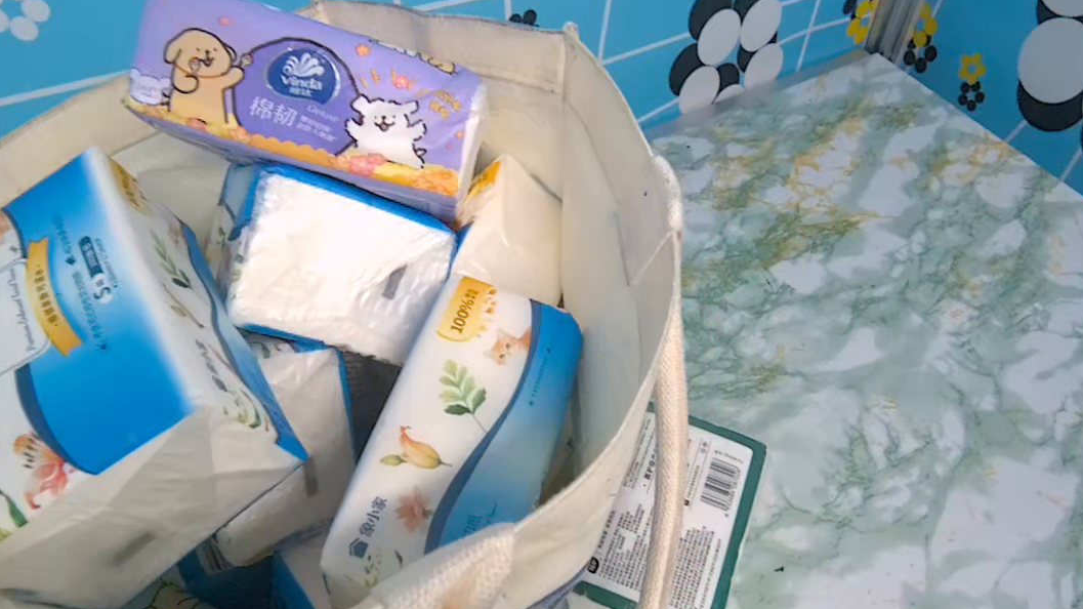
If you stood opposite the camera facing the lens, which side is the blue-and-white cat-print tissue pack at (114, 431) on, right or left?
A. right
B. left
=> A.
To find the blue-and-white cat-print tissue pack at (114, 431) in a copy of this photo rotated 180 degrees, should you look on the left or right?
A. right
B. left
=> A.
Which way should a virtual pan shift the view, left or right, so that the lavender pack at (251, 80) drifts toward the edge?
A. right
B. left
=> A.
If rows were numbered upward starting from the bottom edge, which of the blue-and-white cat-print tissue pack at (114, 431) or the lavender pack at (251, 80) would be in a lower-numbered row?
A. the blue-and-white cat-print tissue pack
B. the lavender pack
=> A.
